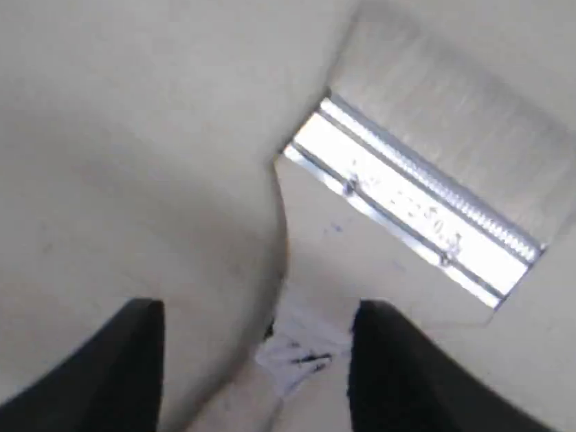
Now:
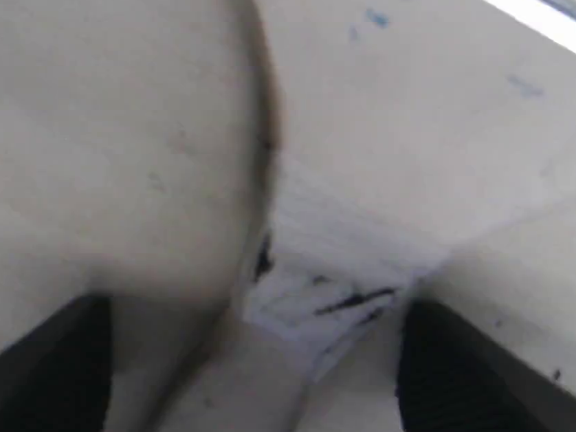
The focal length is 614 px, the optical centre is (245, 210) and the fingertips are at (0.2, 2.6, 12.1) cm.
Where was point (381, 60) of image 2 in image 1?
[336, 245]
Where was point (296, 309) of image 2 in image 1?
[281, 359]
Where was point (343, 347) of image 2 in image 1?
[302, 386]
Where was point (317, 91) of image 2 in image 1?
[307, 254]
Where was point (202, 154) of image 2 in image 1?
[246, 276]
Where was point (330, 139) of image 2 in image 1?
[310, 276]
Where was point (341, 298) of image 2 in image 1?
[304, 356]
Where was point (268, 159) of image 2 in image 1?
[279, 283]
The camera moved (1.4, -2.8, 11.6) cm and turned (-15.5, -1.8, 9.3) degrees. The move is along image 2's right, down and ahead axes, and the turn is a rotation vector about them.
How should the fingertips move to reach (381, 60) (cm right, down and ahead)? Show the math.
In image 1: (336, 245)
Lens distortion: small
Without the rotation = (336, 245) rotated by (15.5, 1.8, -9.3) degrees = (349, 60)
Parallax in x = 349 - 381 = -32 px
Pixels from centre = 349 - 245 = 104 px
Depth = (focal length × move right - pixels from centre × move ahead) / parallax = (614 × 1.4 - 104 × 11.6) / (-32) = (859.6 - 1206.4) / (-32) = -346.8 / (-32) = 10.8 cm
Right of the camera = (x - centre x) × depth / focal length = (381 - 245) × 10.8 / 614 = 2.4 cm
Down from the camera = (y - centre y) × depth / focal length = (60 - 210) × 10.8 / 614 = -2.6 cm
From the fingertips = (right, down, depth) - fingertips = (2.4, -2.6, 10.8) - (0.2, 2.6, 12.1) = (2.2, -5.2, -1.3) cm
Between the fingers? no
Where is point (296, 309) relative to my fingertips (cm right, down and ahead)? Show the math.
In image 1: (281, 359)
Lens distortion: small
Without the rotation = (281, 359) rotated by (15.5, 1.8, -9.3) degrees = (309, 182)
Parallax in y = 182 - 309 = -127 px
Pixels from centre = 182 - 210 = -28 px
Depth = (focal length × move down - pixels from centre × move ahead) / parallax = (614 × (-2.8) - (-28) × 11.6) / (-127) = (-1719.2 - (-324.8)) / (-127) = -1394.4 / (-127) = 11.0 cm
Right of the camera = (x - centre x) × depth / focal length = (296 - 245) × 11.0 / 614 = 0.9 cm
Down from the camera = (y - centre y) × depth / focal length = (309 - 210) × 11.0 / 614 = 1.8 cm
From the fingertips = (right, down, depth) - fingertips = (0.9, 1.8, 11.0) - (0.2, 2.6, 12.1) = (0.7, -0.8, -1.1) cm
Between the fingers? maybe
